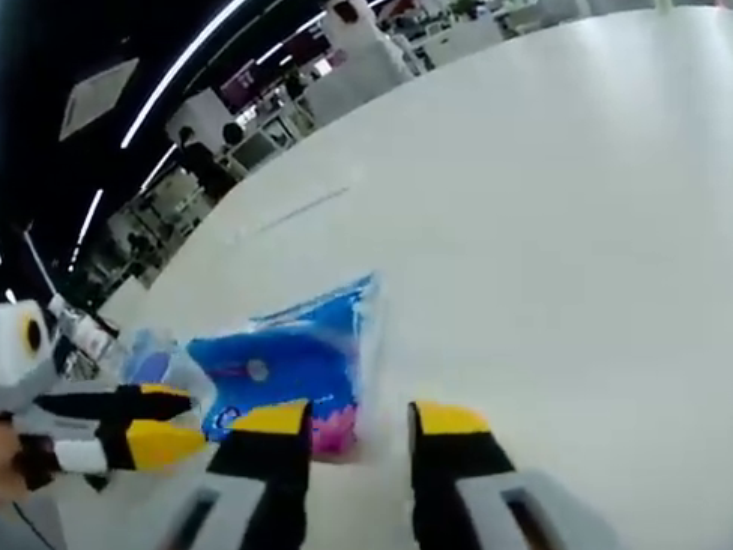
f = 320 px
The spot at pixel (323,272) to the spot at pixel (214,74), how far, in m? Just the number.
5.840
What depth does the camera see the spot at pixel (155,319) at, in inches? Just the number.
19.3
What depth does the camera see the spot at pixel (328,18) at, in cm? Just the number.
172.8
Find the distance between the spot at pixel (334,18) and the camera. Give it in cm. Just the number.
172.3
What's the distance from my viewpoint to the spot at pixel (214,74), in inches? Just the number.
164.3
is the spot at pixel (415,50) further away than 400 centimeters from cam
no
